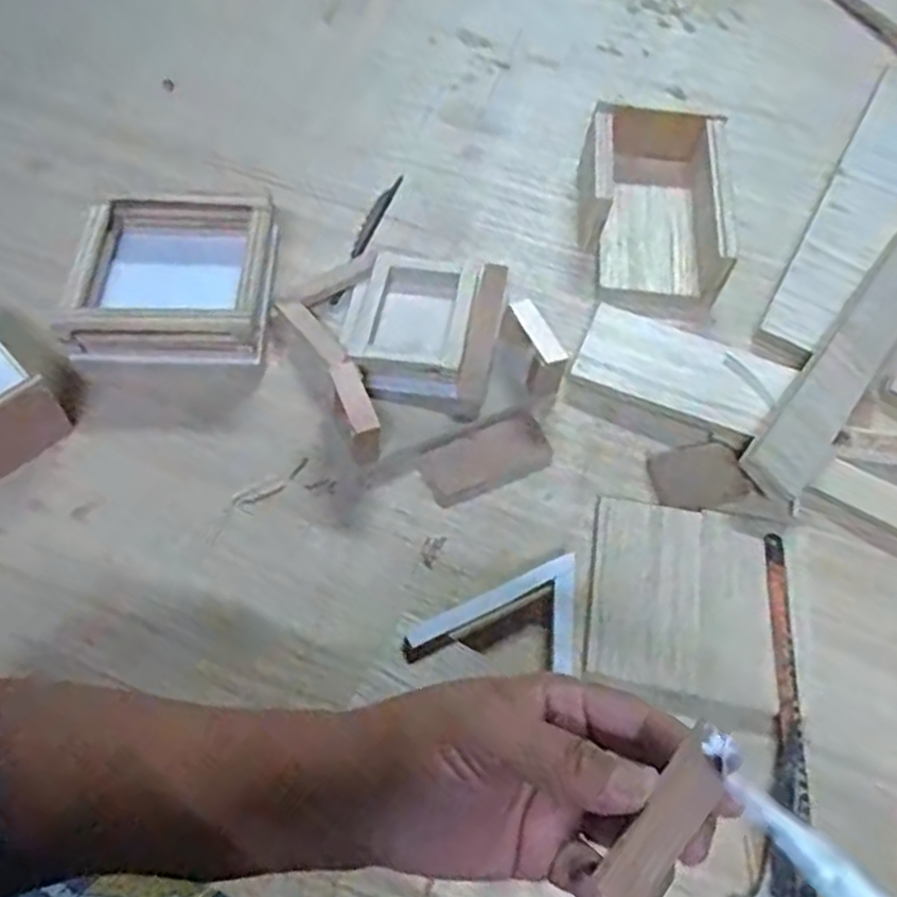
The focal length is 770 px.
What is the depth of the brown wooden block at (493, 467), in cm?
55.6
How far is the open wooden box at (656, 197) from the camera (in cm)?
63.7
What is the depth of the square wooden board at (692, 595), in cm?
50.1
